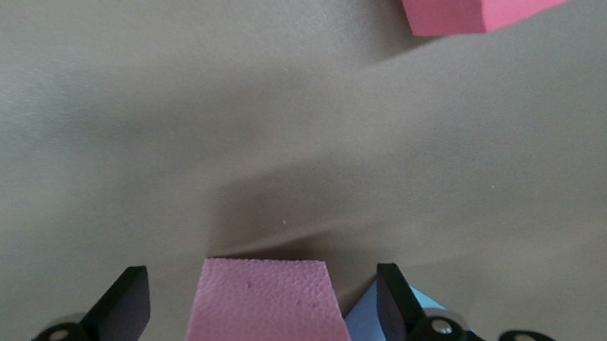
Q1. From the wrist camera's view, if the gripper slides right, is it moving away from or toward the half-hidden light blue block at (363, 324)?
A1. toward

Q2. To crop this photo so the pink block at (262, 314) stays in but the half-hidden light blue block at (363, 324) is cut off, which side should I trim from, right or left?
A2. right

